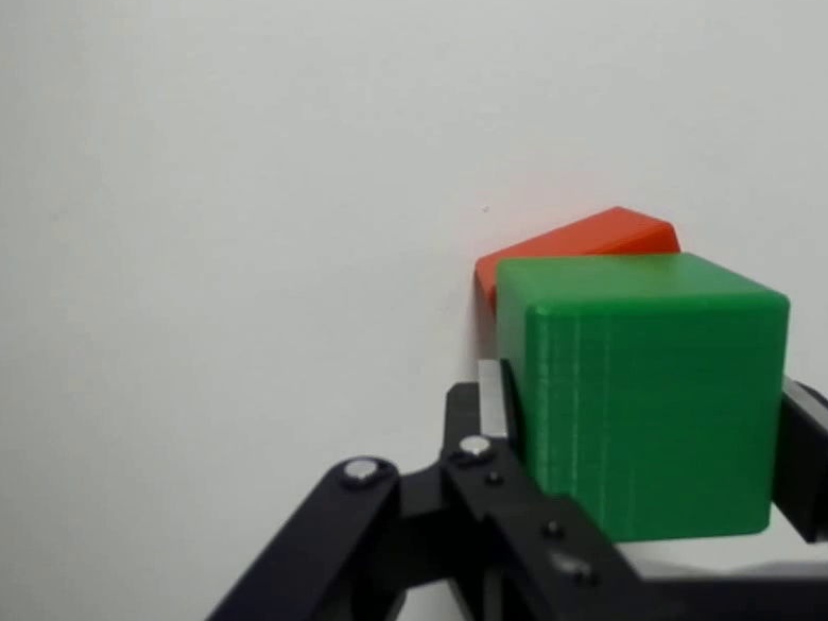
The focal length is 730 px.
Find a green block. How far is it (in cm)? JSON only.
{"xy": [641, 338], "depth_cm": 13.9}
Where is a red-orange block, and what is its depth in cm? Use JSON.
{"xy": [617, 231], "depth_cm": 19.9}
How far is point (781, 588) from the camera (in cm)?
8.9
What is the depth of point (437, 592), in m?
0.257
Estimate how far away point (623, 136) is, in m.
0.224
